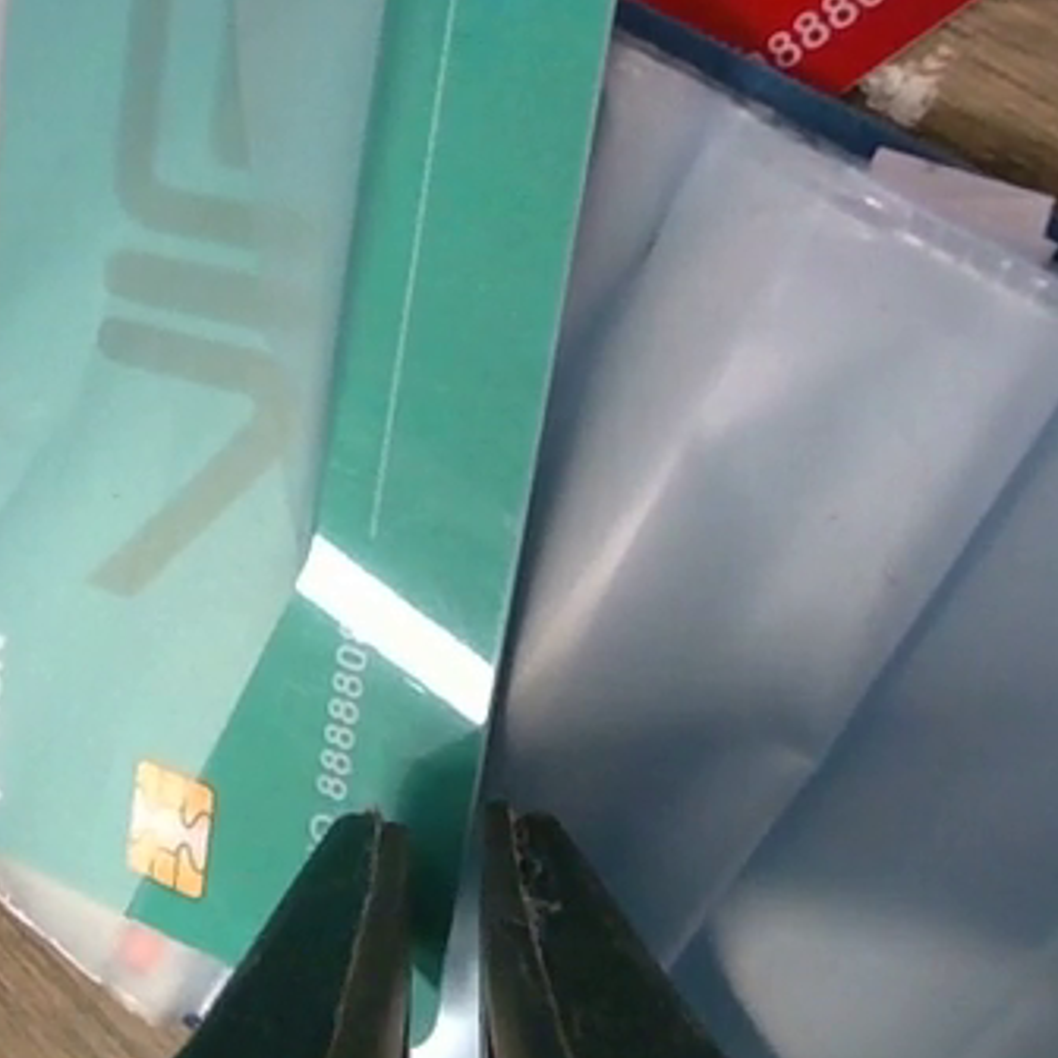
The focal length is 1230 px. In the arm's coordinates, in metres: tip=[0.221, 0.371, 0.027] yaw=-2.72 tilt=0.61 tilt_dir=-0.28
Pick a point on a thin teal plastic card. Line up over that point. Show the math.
Thin teal plastic card: at (338, 319)
Going straight down, the gripper lands at: (442, 887)
Error right in the picture ≈ -0.007 m
Error up in the picture ≈ 0.044 m
Picture right, in the arm's axes = (cos(yaw), sin(yaw)) = (cos(-2.72), sin(-2.72)) = (-0.912, -0.409)
Picture up, in the arm's axes = (-sin(yaw), cos(yaw)) = (0.409, -0.912)
Move = error right * picture right + error up * picture up = -0.007 * (-0.912, -0.409) + 0.044 * (0.409, -0.912) = (0.024, -0.037) m
Goal = tip + move = (0.221, 0.371) + (0.024, -0.037) = (0.245, 0.334) m
Length of the move = sqrt(0.024^2 + (-0.037)^2) = 0.044 m
Lined up already (within 0.02 m)? 0.044 >= 0.02, so no
